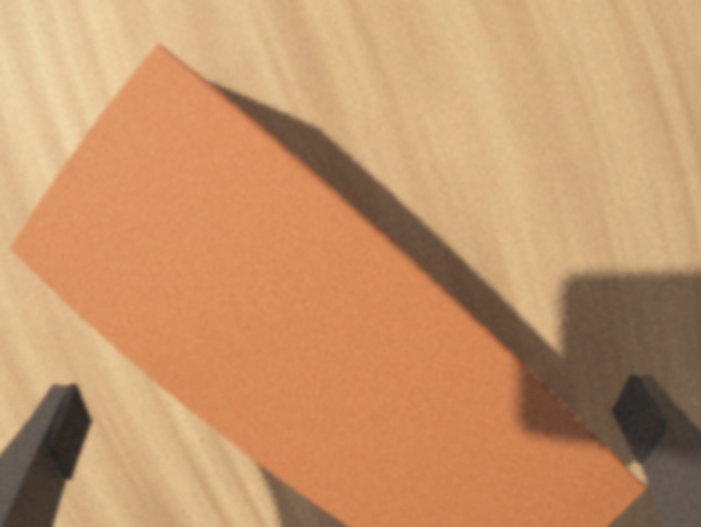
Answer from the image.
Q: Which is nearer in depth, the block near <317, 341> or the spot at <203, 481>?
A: block near <317, 341>
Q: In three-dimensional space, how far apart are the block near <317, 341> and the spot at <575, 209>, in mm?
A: 74
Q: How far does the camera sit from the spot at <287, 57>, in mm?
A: 107
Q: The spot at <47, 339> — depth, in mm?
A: 115
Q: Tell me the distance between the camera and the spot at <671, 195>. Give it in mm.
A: 118
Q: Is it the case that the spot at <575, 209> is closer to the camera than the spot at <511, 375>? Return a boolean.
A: False
